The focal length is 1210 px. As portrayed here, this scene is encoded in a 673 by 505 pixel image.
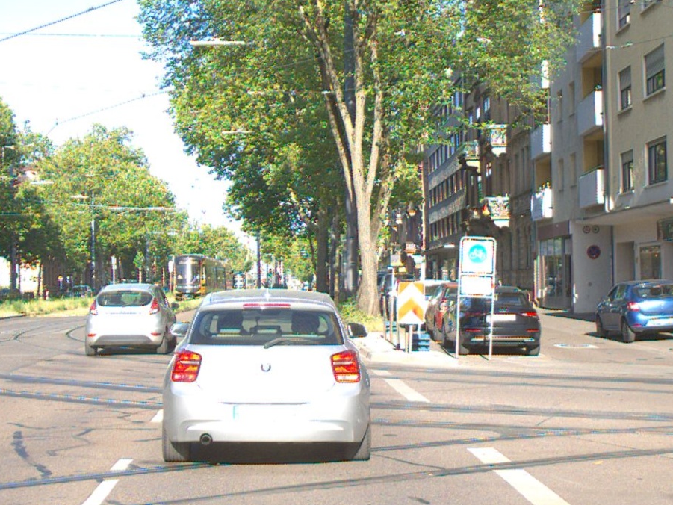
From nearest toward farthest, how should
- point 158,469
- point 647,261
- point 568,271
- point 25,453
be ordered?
point 158,469 → point 25,453 → point 647,261 → point 568,271

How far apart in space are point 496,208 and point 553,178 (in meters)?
11.0

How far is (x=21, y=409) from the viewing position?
14.4 m

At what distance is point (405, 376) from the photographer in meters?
18.8

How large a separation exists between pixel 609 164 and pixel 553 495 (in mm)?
37161

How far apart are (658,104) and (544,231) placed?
58.8ft

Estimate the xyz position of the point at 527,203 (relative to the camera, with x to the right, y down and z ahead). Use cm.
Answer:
(937, -229, 5922)

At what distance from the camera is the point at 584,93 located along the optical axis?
4828 cm

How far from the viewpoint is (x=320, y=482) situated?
9047mm

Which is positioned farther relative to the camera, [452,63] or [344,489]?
[452,63]

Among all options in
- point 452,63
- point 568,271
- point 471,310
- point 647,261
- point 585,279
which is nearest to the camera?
point 471,310

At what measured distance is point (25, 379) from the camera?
18548mm

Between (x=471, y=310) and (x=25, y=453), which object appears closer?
(x=25, y=453)

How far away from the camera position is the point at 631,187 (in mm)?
42358

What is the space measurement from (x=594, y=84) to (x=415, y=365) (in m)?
29.9

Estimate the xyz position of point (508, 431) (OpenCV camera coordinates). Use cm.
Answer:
(174, 172, 1221)

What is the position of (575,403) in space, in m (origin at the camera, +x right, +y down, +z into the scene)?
(2.90, 1.75, 14.69)

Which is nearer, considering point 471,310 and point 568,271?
point 471,310

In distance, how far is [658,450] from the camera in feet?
35.0

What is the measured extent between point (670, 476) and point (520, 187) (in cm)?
5300

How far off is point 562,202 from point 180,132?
22167 mm

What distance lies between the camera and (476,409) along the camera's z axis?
14236 mm

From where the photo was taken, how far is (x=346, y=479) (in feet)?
30.3
